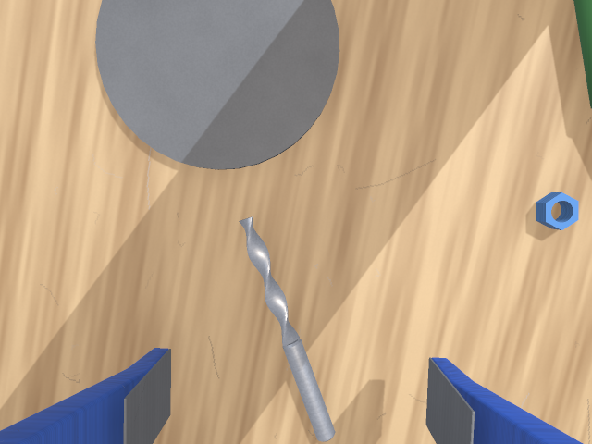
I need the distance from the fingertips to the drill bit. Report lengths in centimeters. 2.2
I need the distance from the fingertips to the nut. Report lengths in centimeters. 12.4
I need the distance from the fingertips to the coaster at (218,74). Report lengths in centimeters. 11.8
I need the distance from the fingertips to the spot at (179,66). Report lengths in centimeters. 12.5
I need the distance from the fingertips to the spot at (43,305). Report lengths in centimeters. 10.8
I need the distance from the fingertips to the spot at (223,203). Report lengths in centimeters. 7.4
